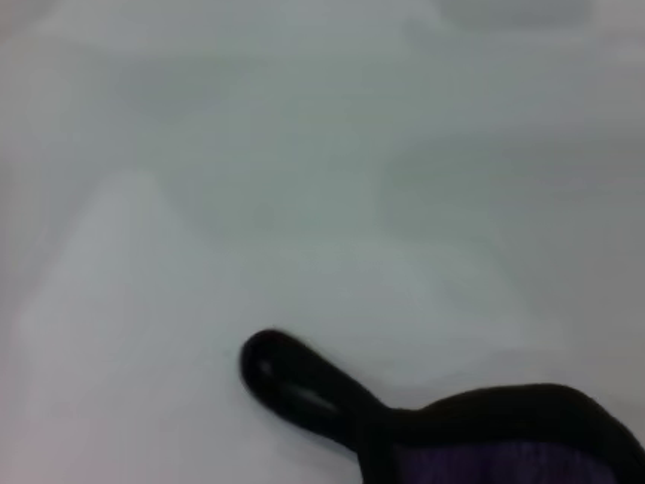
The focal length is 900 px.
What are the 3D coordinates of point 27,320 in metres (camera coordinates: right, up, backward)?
(-0.076, -0.020, -0.232)

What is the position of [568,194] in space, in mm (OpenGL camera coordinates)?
(72, 14, -264)

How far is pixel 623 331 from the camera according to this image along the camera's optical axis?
0.242 meters

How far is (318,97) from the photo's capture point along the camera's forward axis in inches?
10.95

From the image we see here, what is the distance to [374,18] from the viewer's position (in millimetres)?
297

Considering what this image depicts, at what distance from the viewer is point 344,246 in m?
0.250

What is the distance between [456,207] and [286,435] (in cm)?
8.4

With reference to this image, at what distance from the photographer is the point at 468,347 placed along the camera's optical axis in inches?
9.30

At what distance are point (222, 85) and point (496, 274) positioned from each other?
0.102m

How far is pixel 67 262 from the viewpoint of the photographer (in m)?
0.242

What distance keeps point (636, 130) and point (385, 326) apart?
0.347ft

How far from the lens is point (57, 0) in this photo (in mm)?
292

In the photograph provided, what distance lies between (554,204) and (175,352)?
11.6cm

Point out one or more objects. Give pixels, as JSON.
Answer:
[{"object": "strap", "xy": [298, 386]}]

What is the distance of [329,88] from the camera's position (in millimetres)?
280
